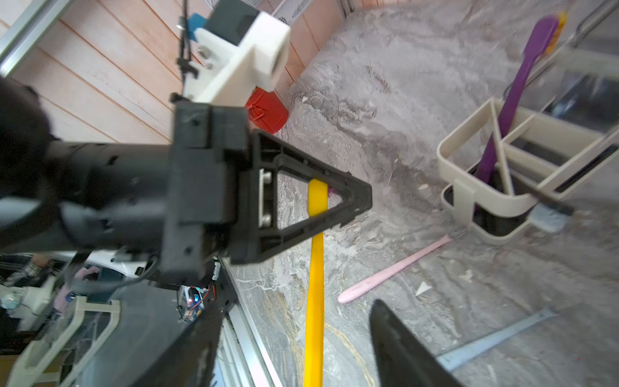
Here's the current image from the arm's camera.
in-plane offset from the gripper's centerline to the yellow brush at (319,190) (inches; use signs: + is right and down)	[0.5, -1.1]
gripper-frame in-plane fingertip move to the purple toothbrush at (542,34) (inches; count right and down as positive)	[7.2, -4.5]
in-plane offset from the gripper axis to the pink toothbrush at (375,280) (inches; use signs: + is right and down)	[4.1, 5.7]
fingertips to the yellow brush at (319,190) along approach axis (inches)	2.2
